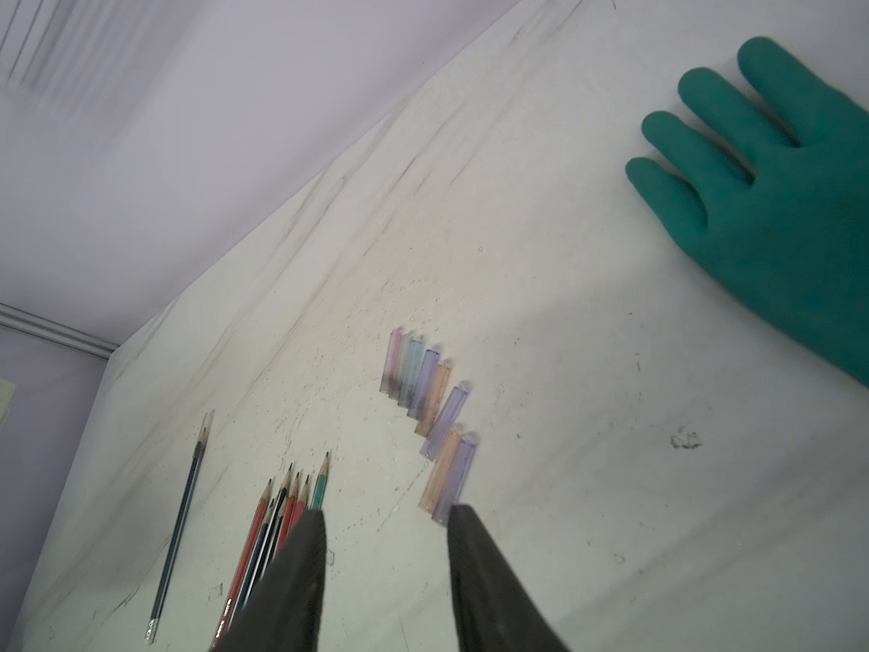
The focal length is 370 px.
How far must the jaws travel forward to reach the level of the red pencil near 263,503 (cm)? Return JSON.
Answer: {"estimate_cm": 14.9}
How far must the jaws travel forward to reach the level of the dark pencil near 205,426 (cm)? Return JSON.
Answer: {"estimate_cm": 26.9}
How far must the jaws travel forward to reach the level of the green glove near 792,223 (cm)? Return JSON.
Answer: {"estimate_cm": 9.6}
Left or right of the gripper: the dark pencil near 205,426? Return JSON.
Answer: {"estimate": "left"}
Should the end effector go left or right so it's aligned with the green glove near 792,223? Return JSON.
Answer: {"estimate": "right"}
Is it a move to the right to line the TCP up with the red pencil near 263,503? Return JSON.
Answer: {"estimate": false}
